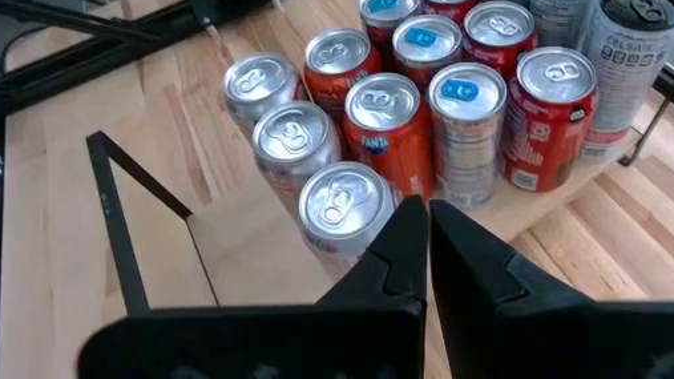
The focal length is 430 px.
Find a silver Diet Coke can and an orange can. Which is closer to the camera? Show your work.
Silver Diet Coke can: pixel (263, 85), depth ≈ 33.6 cm
Orange can: pixel (388, 115), depth ≈ 30.4 cm
Comparison: 30.4 < 33.6
Closer: orange can
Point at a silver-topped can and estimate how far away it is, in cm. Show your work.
Position in the image: (468, 93)
Opposite edges: (434, 134), (500, 134)
Size in the image = 500 - 434 = 66 px
Actual size ≈ 4.7 cm
Distance = focal length × actual size / size in the image = 430 × 4.7 / 66 = 30.6 cm
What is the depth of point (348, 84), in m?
0.337
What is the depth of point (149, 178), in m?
0.366
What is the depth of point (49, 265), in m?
0.455
